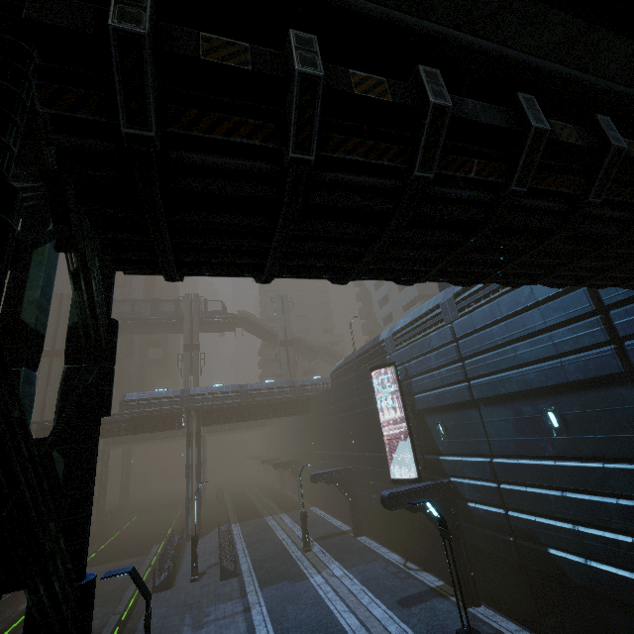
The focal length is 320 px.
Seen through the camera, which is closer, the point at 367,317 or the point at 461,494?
the point at 461,494

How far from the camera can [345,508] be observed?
28.4 m

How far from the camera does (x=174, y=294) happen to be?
253 ft

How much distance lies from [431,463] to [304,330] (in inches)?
2084

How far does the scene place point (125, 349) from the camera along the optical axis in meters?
56.3

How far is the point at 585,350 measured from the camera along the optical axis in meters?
9.90

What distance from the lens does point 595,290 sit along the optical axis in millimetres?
9633

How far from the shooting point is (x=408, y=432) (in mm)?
17844

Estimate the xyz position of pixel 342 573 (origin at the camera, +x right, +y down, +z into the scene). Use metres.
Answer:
(1.49, 15.07, 18.66)

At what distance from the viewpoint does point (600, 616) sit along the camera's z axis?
379 inches

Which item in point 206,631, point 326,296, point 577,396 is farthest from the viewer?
point 326,296

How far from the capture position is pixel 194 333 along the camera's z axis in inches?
1831

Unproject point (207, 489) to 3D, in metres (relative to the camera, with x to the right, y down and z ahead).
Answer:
(-21.79, 34.41, 63.09)

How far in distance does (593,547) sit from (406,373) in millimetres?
10266

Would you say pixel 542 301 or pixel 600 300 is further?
pixel 542 301

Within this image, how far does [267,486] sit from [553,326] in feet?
190

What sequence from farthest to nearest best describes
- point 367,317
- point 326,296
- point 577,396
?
point 326,296 → point 367,317 → point 577,396

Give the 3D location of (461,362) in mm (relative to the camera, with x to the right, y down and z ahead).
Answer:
(6760, 2114, 14867)

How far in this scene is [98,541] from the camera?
124 feet

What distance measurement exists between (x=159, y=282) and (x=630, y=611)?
83.6 meters

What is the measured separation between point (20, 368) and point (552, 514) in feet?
48.5

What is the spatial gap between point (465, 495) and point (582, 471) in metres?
5.94
